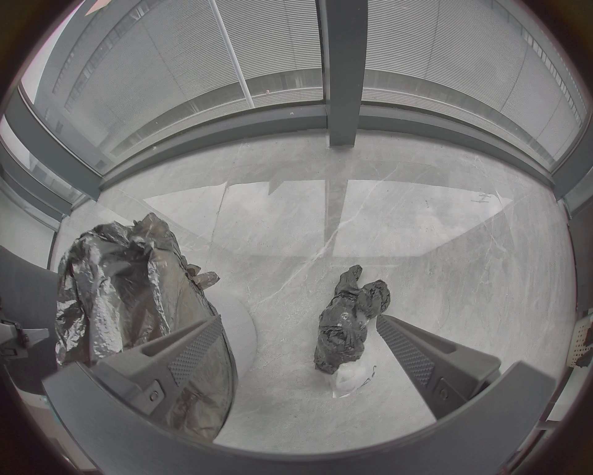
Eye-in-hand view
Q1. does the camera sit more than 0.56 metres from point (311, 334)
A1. no

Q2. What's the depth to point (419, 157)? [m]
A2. approx. 0.325 metres

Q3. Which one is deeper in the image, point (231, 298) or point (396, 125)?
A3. point (396, 125)

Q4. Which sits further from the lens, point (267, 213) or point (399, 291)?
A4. point (267, 213)

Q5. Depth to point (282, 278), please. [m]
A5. approx. 0.286 metres

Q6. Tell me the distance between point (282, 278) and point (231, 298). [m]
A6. approx. 0.108 metres

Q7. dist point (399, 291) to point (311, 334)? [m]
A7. approx. 0.172 metres

